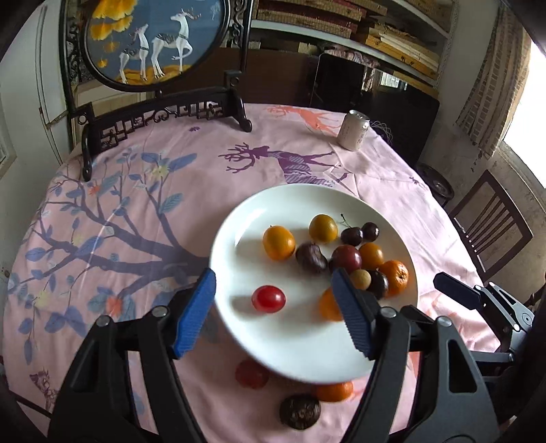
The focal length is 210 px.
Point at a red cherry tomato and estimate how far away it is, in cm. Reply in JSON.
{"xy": [269, 299], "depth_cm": 18.4}
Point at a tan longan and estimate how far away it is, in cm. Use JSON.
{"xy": [360, 279], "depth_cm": 19.9}
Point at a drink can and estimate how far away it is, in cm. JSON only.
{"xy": [352, 131], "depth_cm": 43.6}
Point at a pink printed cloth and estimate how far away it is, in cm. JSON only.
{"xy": [137, 212], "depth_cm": 26.1}
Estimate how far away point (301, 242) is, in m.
0.263
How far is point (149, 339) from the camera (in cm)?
5.7
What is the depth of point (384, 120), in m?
1.103
